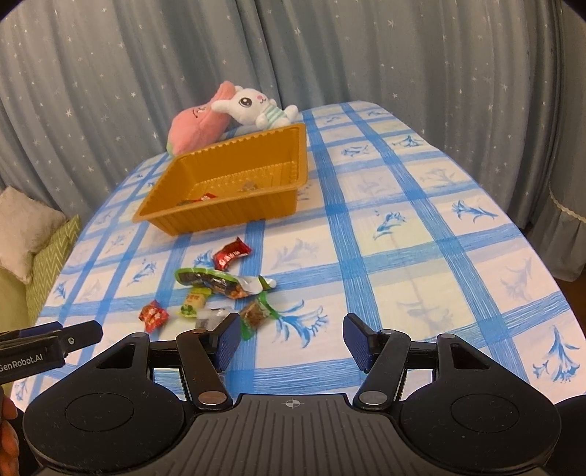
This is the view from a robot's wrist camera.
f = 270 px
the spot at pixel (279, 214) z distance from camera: 37.9 cm
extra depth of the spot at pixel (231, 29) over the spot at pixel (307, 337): 32.7 cm
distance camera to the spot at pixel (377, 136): 50.7 cm
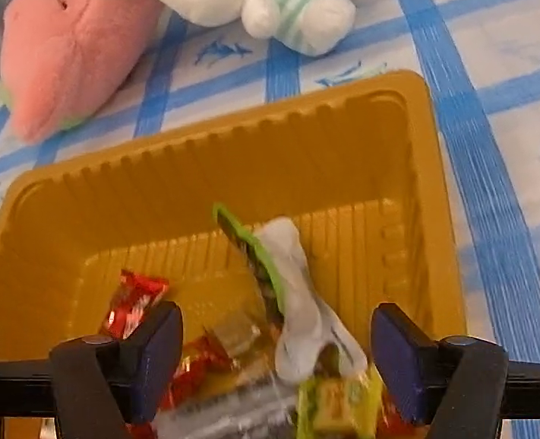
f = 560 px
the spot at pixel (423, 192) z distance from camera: 22.1 cm
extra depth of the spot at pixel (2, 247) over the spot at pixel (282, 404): 8.8 cm
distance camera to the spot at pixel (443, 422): 7.0 cm
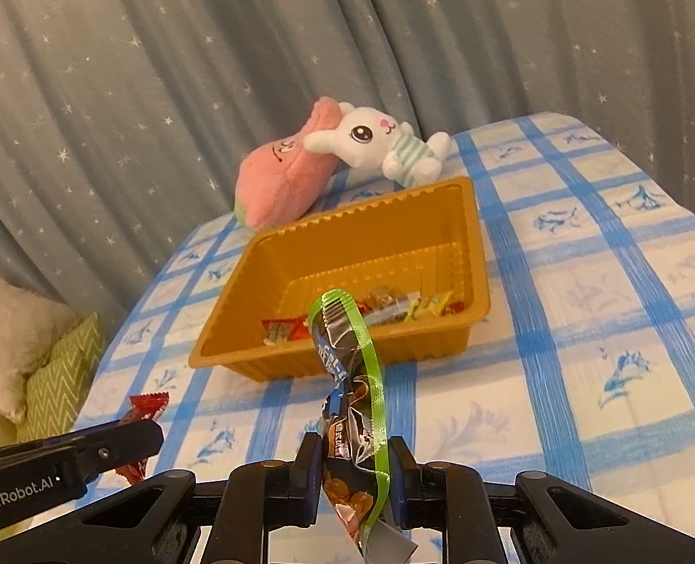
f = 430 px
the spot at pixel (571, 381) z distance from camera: 27.9 cm
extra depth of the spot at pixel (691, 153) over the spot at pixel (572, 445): 53.9 cm
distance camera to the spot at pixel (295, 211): 65.4 cm
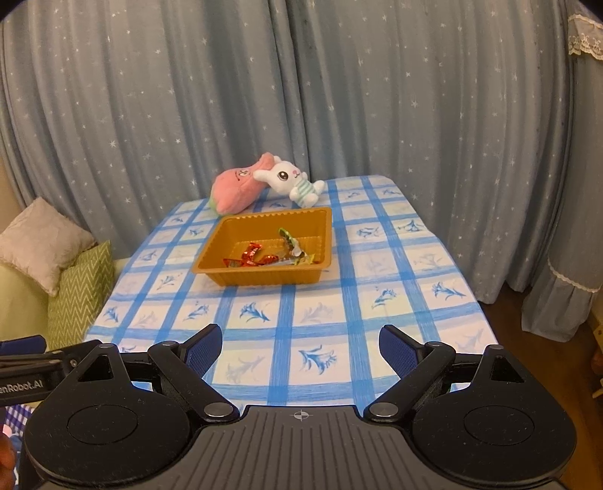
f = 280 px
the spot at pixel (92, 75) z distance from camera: 68.9 cm
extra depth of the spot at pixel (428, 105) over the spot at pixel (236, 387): 43.0 cm
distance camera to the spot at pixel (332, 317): 46.7 cm
